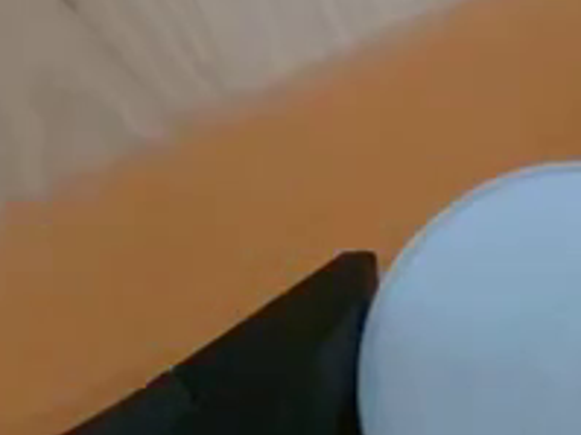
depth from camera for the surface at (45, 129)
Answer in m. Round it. About 0.20 metres.
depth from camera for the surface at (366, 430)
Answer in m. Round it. About 0.09 metres.
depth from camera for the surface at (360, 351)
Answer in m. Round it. About 0.09 metres.
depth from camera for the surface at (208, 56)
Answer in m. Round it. About 0.19 metres.
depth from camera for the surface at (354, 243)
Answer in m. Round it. About 0.17 metres.
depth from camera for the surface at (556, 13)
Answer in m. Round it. About 0.17 metres.
